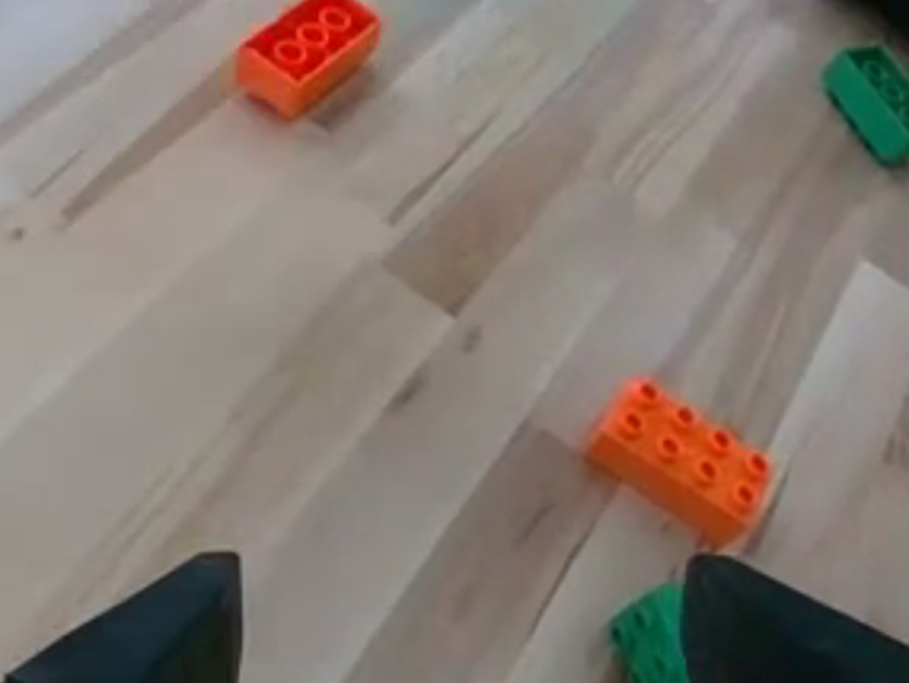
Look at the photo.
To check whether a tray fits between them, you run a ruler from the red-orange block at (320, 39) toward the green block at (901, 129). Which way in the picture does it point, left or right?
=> right
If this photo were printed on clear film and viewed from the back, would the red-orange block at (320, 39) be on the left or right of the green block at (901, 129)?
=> right
